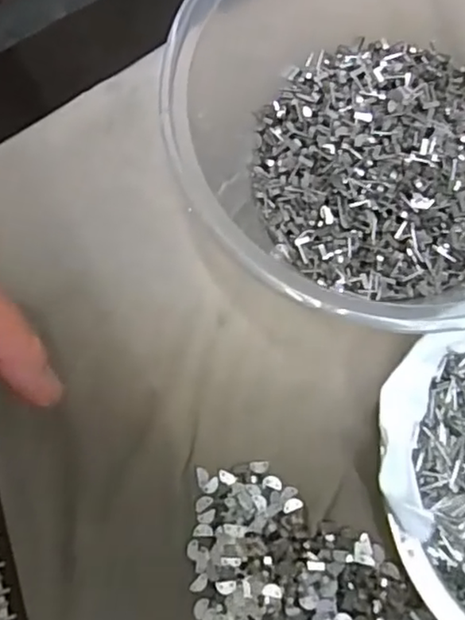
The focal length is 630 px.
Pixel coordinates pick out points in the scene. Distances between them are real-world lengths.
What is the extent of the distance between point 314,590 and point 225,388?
2.77 inches

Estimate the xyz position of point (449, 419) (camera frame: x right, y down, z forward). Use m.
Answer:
(0.074, 0.037, 0.215)

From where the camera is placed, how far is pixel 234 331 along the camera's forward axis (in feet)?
0.782

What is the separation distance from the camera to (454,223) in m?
0.220

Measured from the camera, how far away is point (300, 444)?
0.744ft

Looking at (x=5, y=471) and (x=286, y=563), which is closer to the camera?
(x=286, y=563)

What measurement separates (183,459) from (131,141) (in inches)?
4.87

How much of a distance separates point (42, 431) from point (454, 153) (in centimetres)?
17.7

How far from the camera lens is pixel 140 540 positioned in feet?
0.752

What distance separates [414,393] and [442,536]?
1.85 inches

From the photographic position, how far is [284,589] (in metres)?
0.214

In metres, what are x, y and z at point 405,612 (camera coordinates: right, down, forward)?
(0.056, 0.096, 0.213)

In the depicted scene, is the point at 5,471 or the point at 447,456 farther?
the point at 5,471

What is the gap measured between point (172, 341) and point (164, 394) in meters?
0.019

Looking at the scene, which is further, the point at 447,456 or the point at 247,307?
the point at 247,307

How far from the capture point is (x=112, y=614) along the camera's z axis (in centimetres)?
22.8

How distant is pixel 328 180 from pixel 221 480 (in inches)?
4.44

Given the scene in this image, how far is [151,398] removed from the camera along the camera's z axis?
23.6 cm

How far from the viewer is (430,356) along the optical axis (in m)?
0.203

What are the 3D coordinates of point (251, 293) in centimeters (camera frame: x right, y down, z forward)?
(0.8, -0.7, 23.9)

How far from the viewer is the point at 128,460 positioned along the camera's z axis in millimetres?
234
